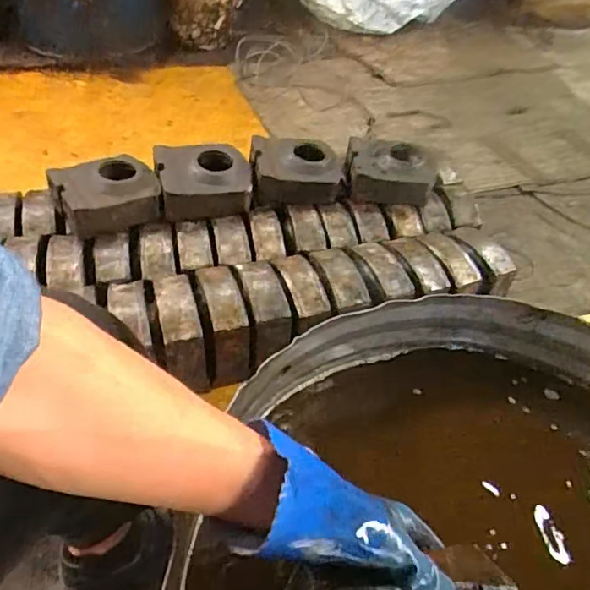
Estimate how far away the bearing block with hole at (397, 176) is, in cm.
116.9
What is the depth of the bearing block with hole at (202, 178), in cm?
111.7
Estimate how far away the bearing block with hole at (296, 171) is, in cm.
115.2
